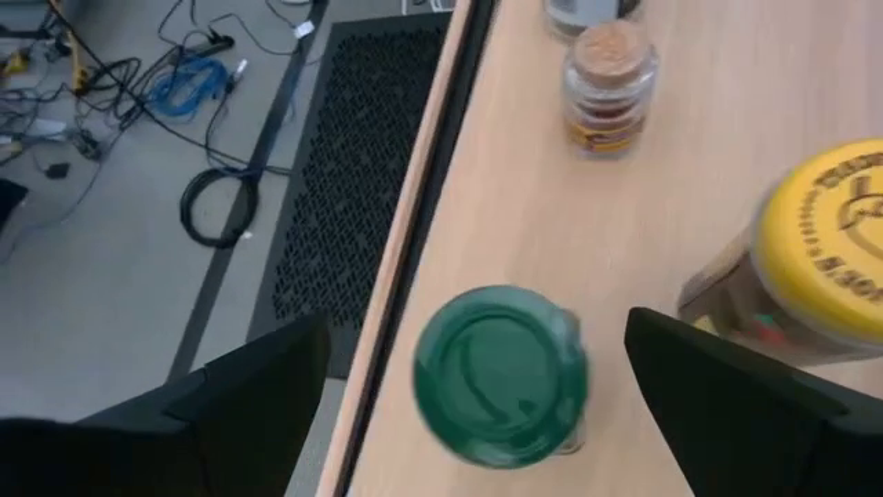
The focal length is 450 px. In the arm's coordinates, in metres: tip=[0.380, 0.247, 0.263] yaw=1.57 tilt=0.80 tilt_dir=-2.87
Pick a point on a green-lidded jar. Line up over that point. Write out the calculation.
Green-lidded jar: pixel (502, 373)
Where the gripper would land: (488, 334)
Offset right in the image ≈ 0.002 m
Offset up in the image ≈ -0.010 m
Image right, in the arm's axes = (cos(yaw), sin(yaw)) = (cos(1.57), sin(1.57)) = (0.001, 1.000)
Image up, in the arm's axes = (-sin(yaw), cos(yaw)) = (-1.000, 0.001)
Move = offset right × image right + offset up × image up = 0.002 × (0.001, 1.000) + (-0.010) × (-1.000, 0.001) = (0.010, 0.002) m
New position = tip + move = (0.380, 0.247) + (0.010, 0.002) = (0.390, 0.249) m
Distance to move = √(0.010² + 0.002²) = 0.010 m
Already lined up (within 0.02 m)? 0.010 < 0.02, so yes
